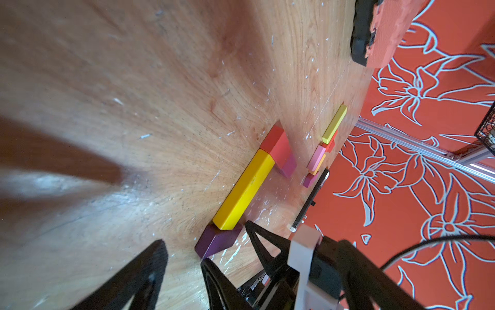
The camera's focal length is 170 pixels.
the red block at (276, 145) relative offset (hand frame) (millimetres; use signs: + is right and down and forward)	[29, -6, 111]
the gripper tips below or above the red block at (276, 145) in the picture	below
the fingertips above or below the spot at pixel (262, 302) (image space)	above
